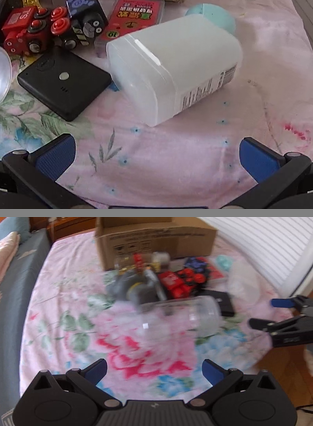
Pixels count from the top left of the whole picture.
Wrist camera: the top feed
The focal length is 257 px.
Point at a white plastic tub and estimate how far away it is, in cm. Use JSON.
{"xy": [177, 66], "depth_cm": 15.8}
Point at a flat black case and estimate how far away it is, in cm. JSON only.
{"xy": [64, 79], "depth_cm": 19.0}
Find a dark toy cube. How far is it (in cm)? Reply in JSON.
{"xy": [84, 11], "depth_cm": 21.2}
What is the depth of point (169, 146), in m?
0.162
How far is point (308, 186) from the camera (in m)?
0.077
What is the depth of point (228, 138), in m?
0.167
